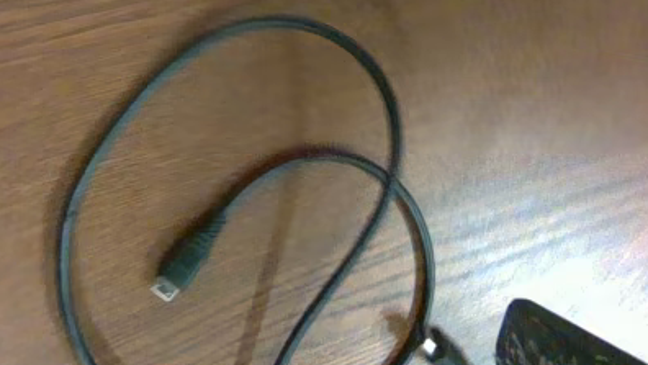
How far laterally do the gripper fingers have to travel to be aligned with the small plug at (189, 254)?
1.2 inches left.
Tell me the along-axis distance from the gripper's tips to the small plug at (189, 254).
5.0 inches.
